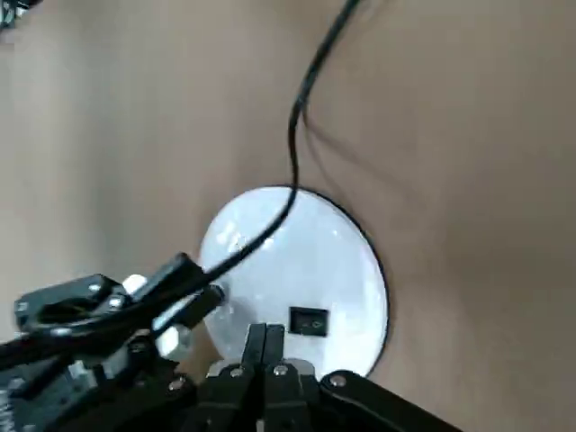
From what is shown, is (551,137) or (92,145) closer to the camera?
(551,137)

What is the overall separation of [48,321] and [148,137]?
17.2cm

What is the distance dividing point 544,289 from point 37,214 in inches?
19.57

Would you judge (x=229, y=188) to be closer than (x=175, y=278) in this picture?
No

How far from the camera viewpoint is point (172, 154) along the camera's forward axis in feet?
0.915

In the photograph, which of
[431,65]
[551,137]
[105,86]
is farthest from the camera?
[105,86]

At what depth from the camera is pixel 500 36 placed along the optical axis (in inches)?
6.09

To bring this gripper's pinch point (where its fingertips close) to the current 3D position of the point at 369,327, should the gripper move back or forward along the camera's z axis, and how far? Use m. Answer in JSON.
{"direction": "forward", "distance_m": 0.032}

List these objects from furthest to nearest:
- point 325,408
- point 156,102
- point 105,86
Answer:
point 105,86, point 156,102, point 325,408

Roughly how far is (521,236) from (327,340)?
0.370ft

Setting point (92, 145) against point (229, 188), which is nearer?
point (229, 188)

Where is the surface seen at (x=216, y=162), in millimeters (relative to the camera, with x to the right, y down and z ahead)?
(-53, -40, 253)

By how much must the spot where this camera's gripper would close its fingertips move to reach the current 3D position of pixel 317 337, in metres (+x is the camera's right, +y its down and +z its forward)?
(0.025, 0.015, 0.047)

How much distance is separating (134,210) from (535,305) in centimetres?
29.7

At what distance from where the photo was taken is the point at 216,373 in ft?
0.364

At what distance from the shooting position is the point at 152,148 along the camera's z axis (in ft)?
0.958

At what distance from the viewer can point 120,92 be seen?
0.313m

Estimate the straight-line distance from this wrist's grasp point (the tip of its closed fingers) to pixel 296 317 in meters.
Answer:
0.056

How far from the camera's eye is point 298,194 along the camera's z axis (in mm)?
206

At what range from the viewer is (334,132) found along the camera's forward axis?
0.201 meters

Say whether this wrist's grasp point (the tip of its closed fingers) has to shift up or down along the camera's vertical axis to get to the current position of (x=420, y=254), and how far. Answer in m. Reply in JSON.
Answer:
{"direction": "up", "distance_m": 0.036}

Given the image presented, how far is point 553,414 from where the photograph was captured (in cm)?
15.2

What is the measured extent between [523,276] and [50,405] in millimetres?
223

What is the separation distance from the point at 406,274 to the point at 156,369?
139 millimetres

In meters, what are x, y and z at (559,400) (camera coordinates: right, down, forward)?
(0.117, 0.079, 0.150)

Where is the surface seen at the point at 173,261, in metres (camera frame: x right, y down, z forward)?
(-0.062, 0.024, 0.187)

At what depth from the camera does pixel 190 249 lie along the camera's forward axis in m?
0.273
